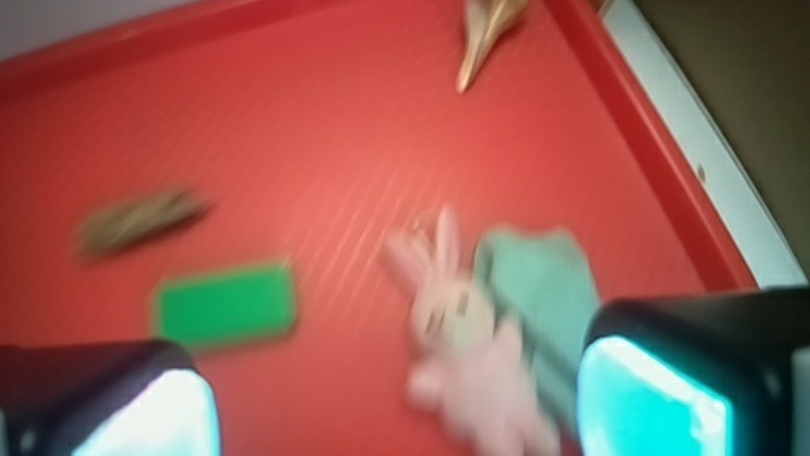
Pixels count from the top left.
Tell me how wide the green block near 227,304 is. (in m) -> 0.036 metres
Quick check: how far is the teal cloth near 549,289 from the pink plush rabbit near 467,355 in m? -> 0.049 metres
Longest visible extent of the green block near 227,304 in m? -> 0.069 metres
